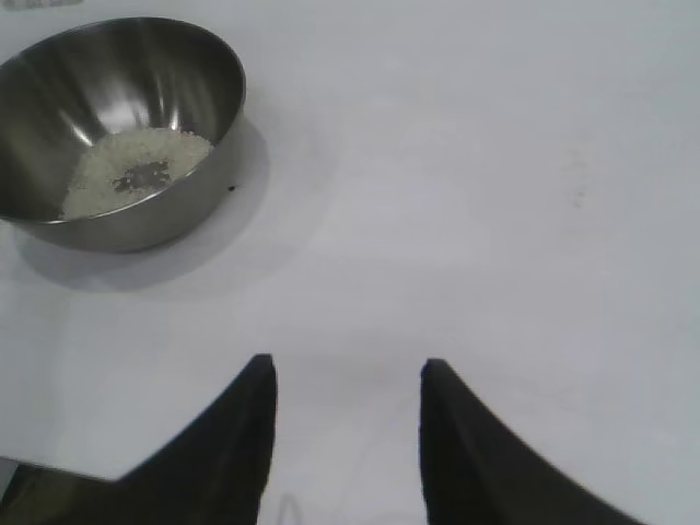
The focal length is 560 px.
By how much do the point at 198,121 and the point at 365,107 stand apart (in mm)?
116

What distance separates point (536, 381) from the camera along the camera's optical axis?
0.276 meters

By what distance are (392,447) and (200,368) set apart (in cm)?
10.7

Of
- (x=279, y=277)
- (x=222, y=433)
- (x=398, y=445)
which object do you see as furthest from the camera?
(x=279, y=277)

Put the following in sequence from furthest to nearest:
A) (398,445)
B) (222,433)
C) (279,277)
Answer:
(279,277) > (398,445) > (222,433)

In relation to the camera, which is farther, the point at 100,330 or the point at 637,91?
the point at 637,91

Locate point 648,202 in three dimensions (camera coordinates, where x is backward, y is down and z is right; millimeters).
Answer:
(-333, -28, 173)

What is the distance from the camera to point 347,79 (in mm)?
417

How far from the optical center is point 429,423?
0.361 ft

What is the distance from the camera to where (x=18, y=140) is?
1.126ft

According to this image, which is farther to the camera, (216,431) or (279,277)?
(279,277)

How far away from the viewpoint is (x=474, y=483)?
8.3 cm

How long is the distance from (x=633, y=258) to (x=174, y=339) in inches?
10.03

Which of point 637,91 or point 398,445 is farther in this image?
point 637,91

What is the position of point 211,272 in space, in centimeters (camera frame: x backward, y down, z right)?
(-32.6, 1.3, -8.3)

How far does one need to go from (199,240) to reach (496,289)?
177 mm

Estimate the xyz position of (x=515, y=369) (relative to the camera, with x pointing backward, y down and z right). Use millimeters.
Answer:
(-280, 59, 81)

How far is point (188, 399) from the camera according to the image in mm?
283

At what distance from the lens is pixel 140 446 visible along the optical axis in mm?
271

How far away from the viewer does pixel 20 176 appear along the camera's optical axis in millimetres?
337

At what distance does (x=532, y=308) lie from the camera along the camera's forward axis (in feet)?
0.979

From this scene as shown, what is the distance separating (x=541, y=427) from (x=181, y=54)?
305 millimetres

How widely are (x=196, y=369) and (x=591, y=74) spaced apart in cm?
33.0
